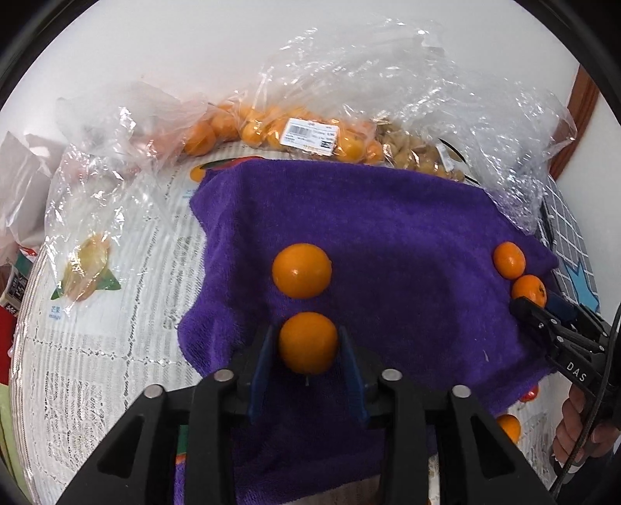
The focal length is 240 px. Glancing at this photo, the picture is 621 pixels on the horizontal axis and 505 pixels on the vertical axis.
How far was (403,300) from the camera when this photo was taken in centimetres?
16.0

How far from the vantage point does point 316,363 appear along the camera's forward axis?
0.11 m

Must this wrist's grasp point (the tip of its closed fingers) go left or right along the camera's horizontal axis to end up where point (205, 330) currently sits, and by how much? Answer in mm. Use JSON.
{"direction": "left", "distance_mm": 48}

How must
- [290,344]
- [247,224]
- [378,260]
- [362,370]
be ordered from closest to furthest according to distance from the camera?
[362,370] < [290,344] < [247,224] < [378,260]

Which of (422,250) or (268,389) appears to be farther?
(422,250)

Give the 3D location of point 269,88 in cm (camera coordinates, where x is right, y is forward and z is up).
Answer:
(-4.3, 21.7, 21.0)

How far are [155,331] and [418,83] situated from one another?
1.233ft

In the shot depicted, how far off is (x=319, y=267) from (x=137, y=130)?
205 mm

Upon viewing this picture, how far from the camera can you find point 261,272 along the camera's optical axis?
14.6 cm

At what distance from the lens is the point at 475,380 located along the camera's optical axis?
130 mm

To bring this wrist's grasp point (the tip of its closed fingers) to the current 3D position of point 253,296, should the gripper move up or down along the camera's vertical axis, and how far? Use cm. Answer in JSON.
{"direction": "up", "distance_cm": 2.0}

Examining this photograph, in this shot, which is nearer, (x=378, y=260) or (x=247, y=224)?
(x=247, y=224)

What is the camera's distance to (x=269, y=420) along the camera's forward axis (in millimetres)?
101

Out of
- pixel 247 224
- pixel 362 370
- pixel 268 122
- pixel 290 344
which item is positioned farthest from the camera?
pixel 268 122

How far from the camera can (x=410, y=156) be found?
0.792 ft

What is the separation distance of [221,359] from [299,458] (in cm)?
6.4

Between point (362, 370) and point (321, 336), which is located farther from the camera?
point (321, 336)

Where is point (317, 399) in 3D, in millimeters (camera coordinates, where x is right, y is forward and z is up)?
(6, 117, -71)

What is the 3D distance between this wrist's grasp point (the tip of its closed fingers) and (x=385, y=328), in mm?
54

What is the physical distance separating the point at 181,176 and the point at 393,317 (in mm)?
233

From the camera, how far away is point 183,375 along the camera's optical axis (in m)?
0.12

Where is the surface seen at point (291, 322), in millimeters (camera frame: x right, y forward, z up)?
(-8, 117, -26)

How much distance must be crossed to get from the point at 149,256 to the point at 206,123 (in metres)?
0.17

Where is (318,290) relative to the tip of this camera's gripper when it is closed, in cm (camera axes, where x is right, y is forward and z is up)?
(0.7, 0.7, 2.3)

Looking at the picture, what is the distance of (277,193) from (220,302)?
0.331 ft

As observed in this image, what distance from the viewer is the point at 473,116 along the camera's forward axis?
20.0 centimetres

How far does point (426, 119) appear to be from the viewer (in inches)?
8.81
